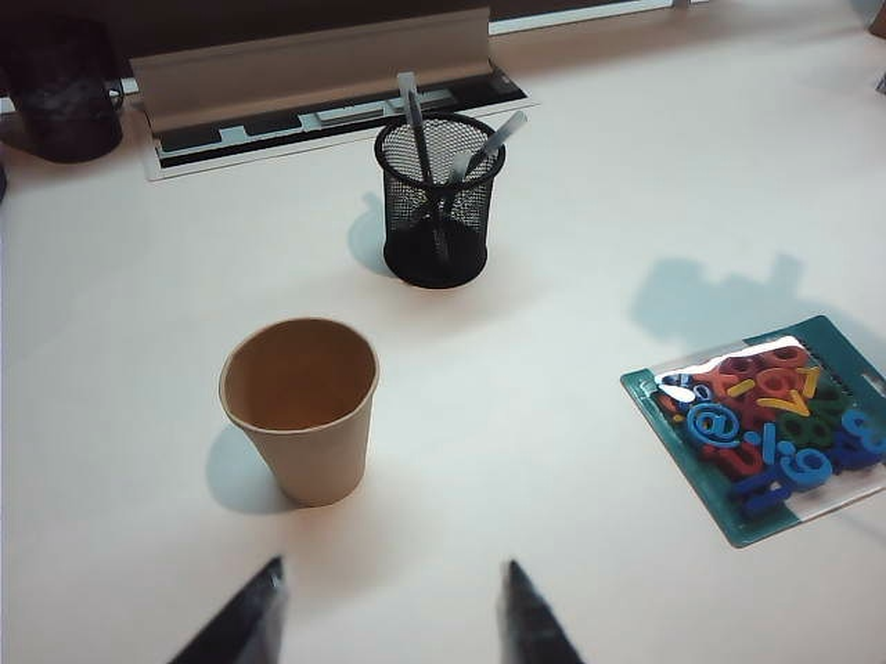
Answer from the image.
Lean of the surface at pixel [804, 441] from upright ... 89 deg
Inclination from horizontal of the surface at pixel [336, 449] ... 83 deg
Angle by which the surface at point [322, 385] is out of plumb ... 6 deg
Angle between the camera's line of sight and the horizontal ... 49 deg
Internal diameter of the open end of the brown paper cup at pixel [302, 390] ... 69mm
